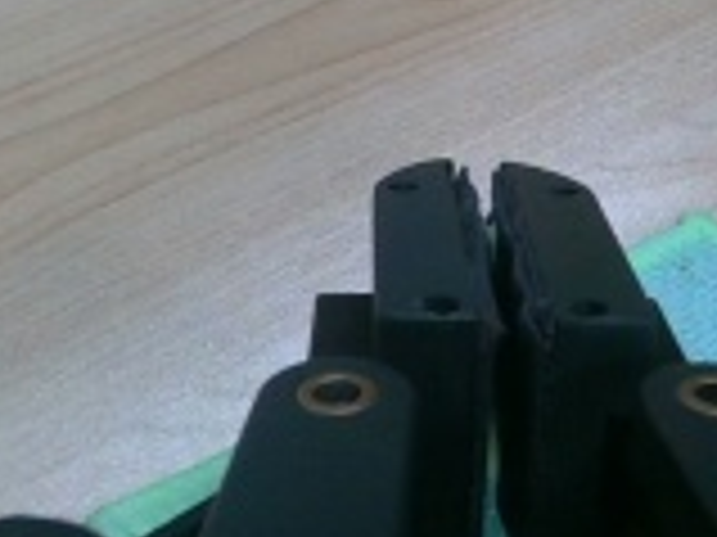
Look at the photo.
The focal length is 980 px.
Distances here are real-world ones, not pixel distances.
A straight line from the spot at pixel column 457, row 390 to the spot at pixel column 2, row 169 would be 12 centimeters long.
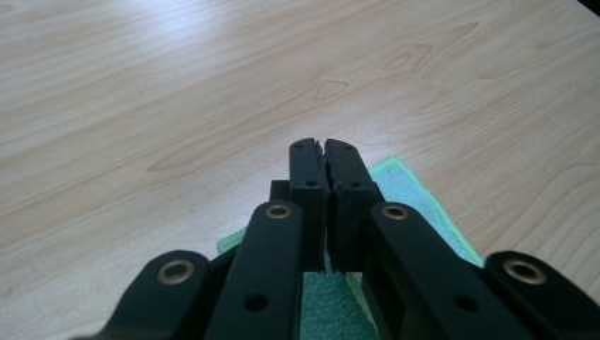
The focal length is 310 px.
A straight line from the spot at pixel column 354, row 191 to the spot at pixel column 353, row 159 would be 2 centimeters long.
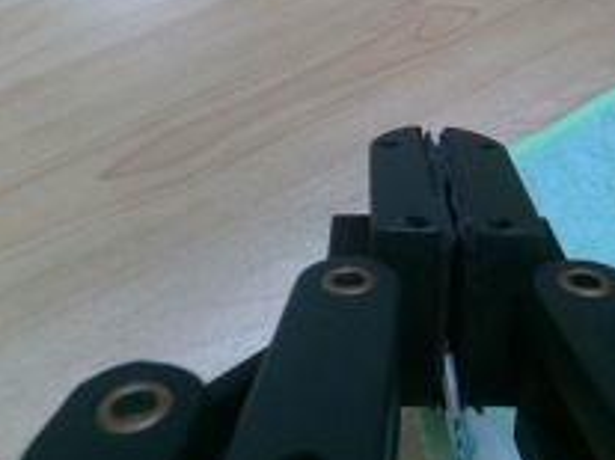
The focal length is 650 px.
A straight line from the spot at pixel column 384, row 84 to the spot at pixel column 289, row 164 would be 5 centimeters long.
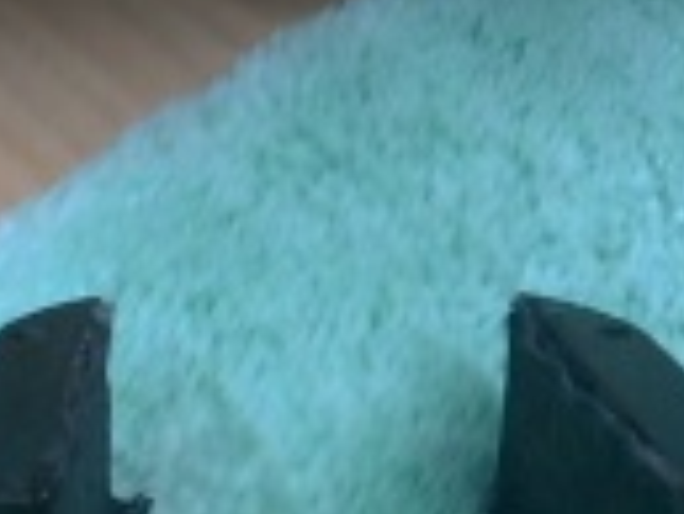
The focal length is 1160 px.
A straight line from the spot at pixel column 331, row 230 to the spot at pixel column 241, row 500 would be 3 centimeters long.
